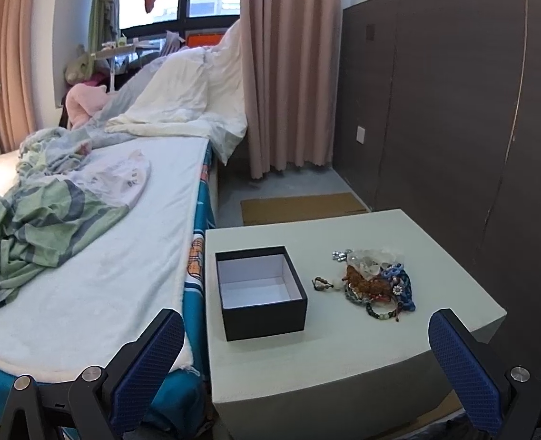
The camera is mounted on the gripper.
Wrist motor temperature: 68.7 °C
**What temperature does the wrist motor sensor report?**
68.7 °C

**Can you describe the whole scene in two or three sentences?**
A bedroom is seen from behind two dark gripper fingers, with a bed covered in white and rumpled checked bedding on the left. In front is a pale table holding an open black box with a white interior and a small pile of beads and accessories. Curtains and a window are in the background, and dark panels line the right side.

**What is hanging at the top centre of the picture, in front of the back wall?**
A pinkish-beige curtain

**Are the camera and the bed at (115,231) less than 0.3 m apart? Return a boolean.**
False

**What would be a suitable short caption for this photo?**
A robot gripper faces a pile of trinkets and an empty box beside a bed.

